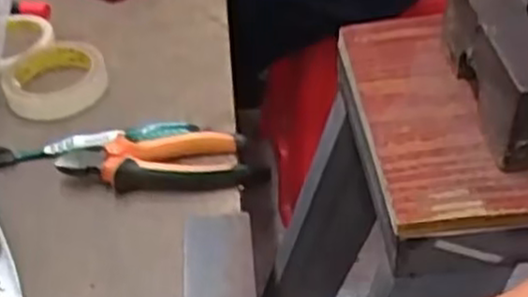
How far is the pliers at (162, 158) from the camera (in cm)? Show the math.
Edge pixels: (66, 174), (267, 167)
True size parallel to the image plane ≈ 16.2 cm
Size in the image = √((267 - 66)² + (174 - 167)²) = 201 px
Focal length ≈ 720 px
Distance from the camera = focal length · true size / size in the image = 720 · 16.2 / 201 = 58.0 cm
